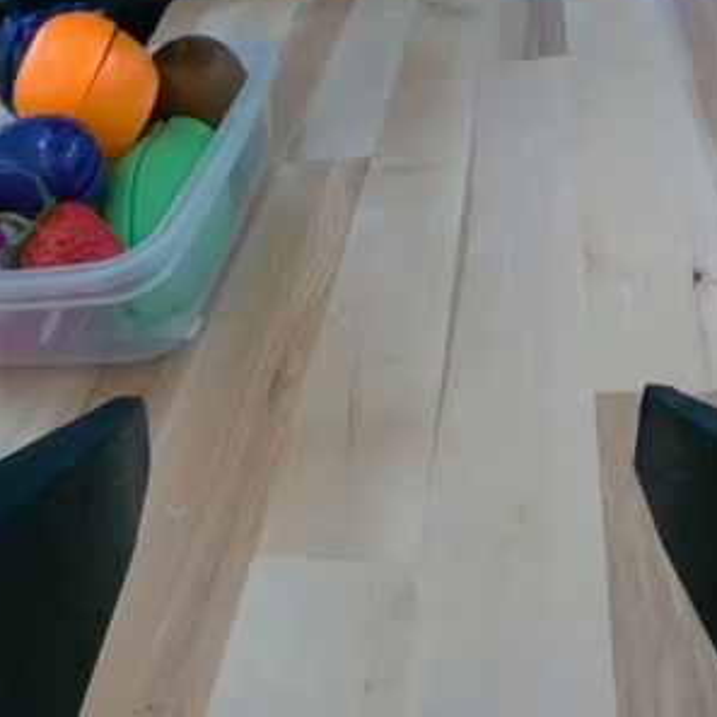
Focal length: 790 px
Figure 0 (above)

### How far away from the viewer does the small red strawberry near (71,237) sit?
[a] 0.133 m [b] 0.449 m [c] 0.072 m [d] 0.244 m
[d]

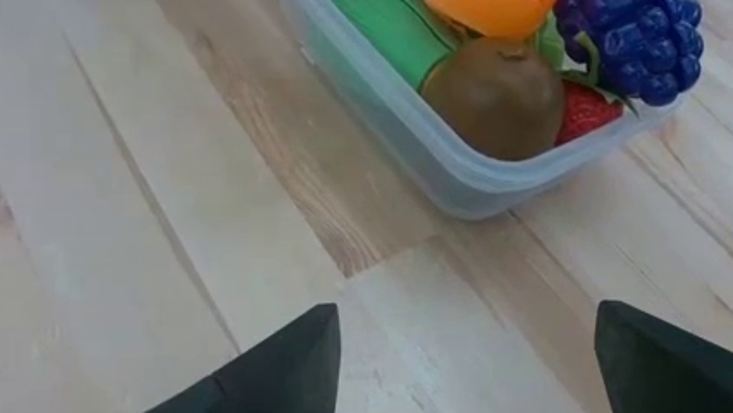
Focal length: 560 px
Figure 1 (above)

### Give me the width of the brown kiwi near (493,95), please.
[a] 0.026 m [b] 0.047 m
[b]

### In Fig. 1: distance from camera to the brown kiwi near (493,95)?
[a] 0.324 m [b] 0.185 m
[b]

